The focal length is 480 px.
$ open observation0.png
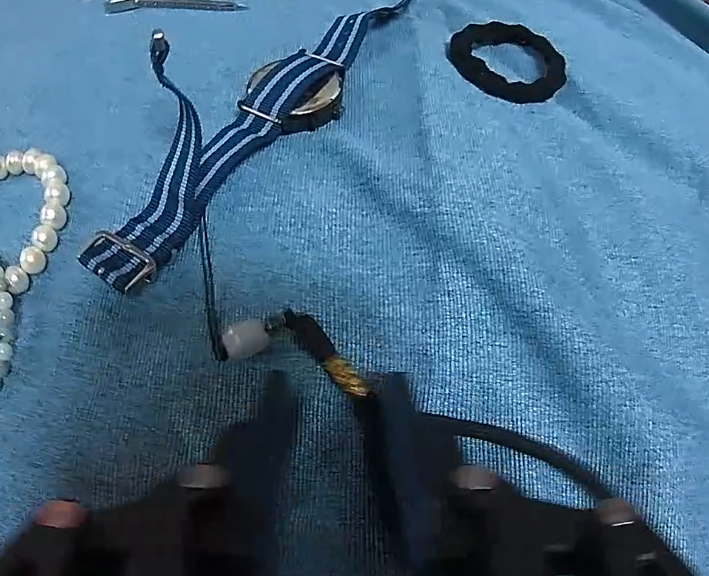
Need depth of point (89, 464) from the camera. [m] Point (89, 464) sits about 0.106 m away.
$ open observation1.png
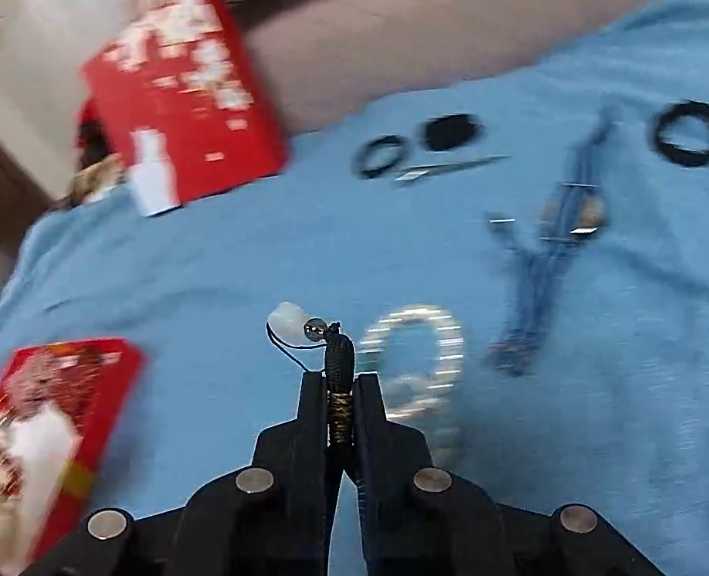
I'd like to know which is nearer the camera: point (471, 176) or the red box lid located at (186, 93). Point (471, 176) sits closer.
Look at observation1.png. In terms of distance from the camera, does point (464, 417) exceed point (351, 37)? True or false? false
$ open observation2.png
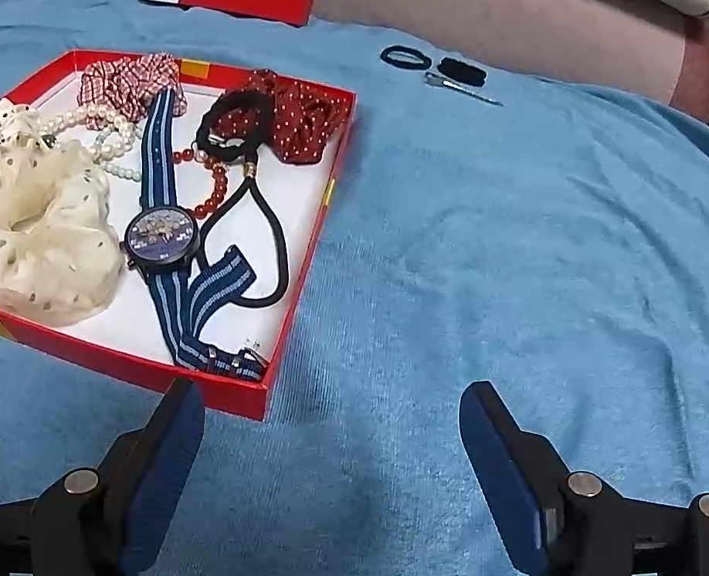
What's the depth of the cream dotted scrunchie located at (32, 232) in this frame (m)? I'd estimate 0.191 m.
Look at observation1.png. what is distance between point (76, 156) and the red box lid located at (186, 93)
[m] roughly 0.925 m
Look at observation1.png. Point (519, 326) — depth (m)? Roughly 0.245 m.
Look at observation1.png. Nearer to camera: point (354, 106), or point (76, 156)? I'd say point (354, 106).
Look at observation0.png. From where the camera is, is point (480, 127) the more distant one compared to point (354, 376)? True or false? true
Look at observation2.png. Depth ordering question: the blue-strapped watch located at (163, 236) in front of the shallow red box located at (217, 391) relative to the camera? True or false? false
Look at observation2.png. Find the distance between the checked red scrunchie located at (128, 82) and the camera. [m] 0.291 m.
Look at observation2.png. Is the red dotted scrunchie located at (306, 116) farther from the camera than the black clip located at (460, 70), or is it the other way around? The black clip is deeper.
